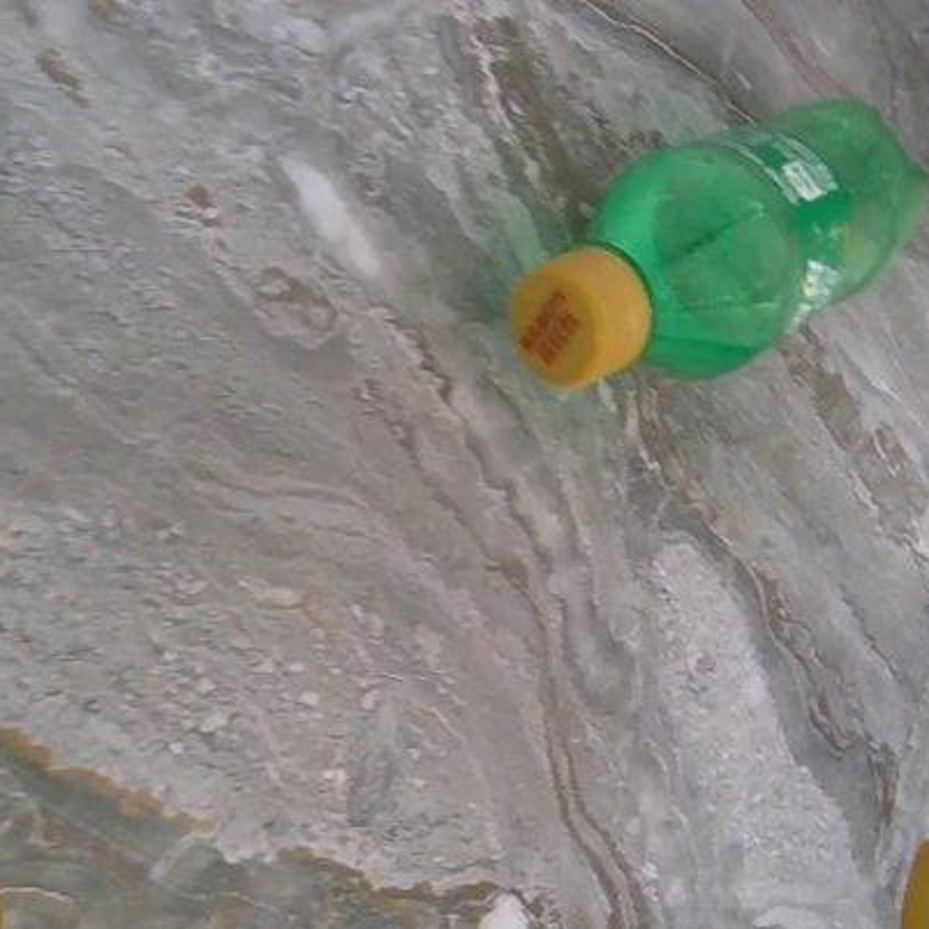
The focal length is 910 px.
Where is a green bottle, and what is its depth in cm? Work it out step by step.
Position in the image: (736, 232)
Endpoints: (654, 153), (773, 343)
Apparent span = √((773 − 654)² + (343 − 153)²) = 224 px
True span ≈ 5.8 cm
Depth = focal length × true span / apparent span = 910 × 5.8 / 224 = 23.6 cm
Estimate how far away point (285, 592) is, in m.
0.20
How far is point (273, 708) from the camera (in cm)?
19.2
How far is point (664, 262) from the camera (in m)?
0.22
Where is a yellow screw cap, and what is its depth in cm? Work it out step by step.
Position in the image: (583, 306)
Endpoints: (520, 348), (644, 286)
Apparent span = √((644 − 520)² + (348 − 286)²) = 139 px
True span ≈ 3.1 cm
Depth = focal length × true span / apparent span = 910 × 3.1 / 139 = 20.3 cm
